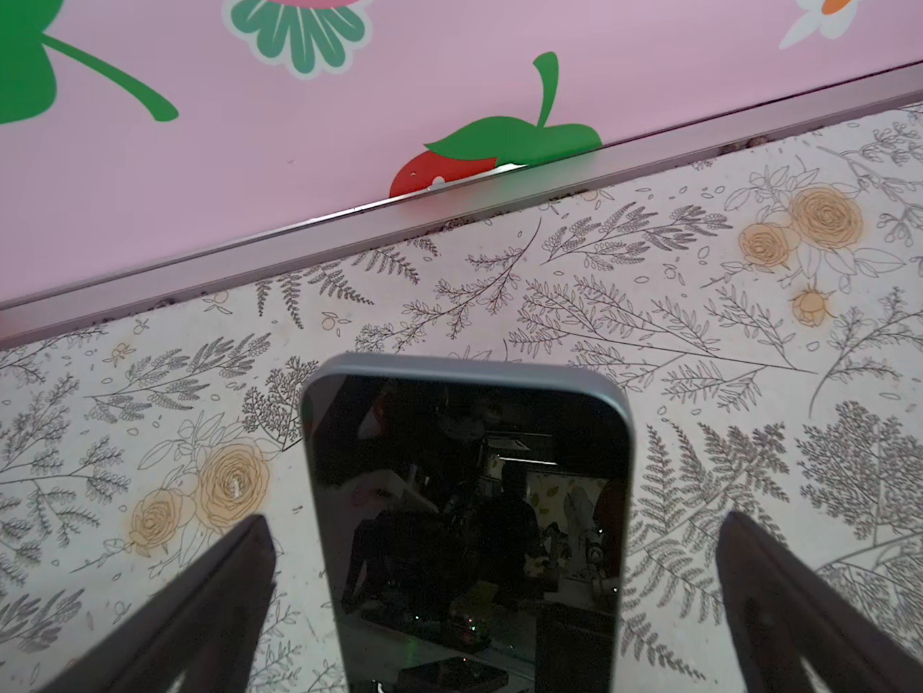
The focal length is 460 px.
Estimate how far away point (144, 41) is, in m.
0.194
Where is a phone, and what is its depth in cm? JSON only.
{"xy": [473, 463], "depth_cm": 9.4}
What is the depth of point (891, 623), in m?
0.195
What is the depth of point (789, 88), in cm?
31.3
